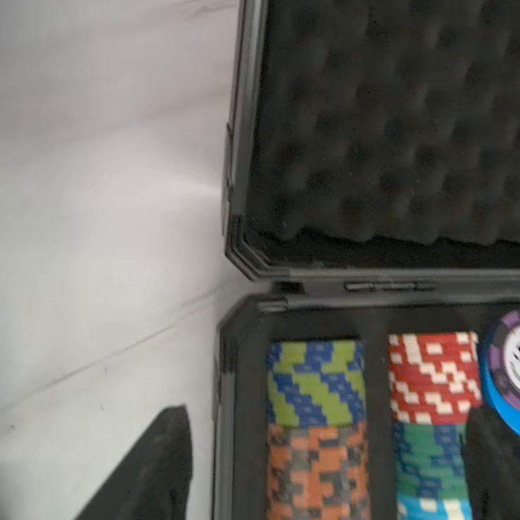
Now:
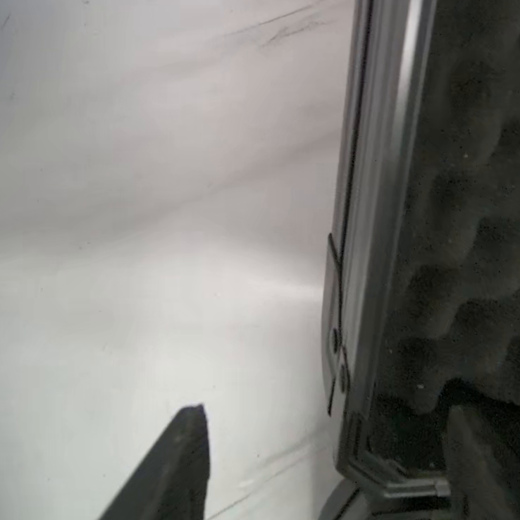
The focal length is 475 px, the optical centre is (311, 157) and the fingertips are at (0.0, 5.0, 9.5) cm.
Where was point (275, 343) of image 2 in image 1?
[189, 226]
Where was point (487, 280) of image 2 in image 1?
[324, 150]
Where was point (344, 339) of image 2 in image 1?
[232, 182]
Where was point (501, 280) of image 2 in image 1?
[333, 150]
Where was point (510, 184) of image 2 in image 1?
[335, 90]
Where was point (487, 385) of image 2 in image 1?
[328, 227]
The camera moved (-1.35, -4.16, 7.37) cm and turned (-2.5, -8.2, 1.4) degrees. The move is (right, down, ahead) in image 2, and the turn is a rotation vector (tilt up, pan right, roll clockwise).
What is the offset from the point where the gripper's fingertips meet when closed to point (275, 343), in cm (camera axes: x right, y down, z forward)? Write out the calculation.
Match in image 1: (189, 226)
Lens distortion: small
Without the rotation = (189, 226) rotated by (2.5, 8.2, -1.4) degrees = (261, 205)
Shift in y = 205 − 343 = -138 px
Pixels from centre = 205 − 157 = 48 px
Depth = (focal length × move down − pixels from centre × move ahead) / shift = (475 × (-4.16) − 48 × 7.37) / (-138) = (-1976 − 353.76) / (-138) = -2329.76 / (-138) = 16.9 cm
Right of the camera ≈ -1.3 cm
Down from the camera ≈ 6.2 cm
Offset = (right, down, depth) − fingertips = (-1.3, 6.2, 16.9) − (0.0, 5.0, 9.5) = (-1.3, 1.2, 7.4) cm
Would the fingertips close on that exact spot? no
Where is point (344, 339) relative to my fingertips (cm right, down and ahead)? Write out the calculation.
Match in image 1: (232, 182)
Lens distortion: small
Without the rotation = (232, 182) rotated by (2.5, 8.2, -1.4) degrees = (301, 162)
Shift in y = 162 − 339 = -177 px
Pixels from centre = 162 − 157 = 5 px
Depth = (focal length × move down − pixels from centre × move ahead) / shift = (475 × (-4.16) − 5 × 7.37) / (-177) = (-1976 − 36.85) / (-177) = -2012.85 / (-177) = 11.4 cm
Right of the camera ≈ 0.8 cm
Down from the camera ≈ 4.1 cm
Offset = (right, down, depth) − fingertips = (0.8, 4.1, 11.4) − (0.0, 5.0, 9.5) = (0.8, -0.9, 1.9) cm
Would the fingertips close on that exact spot? no
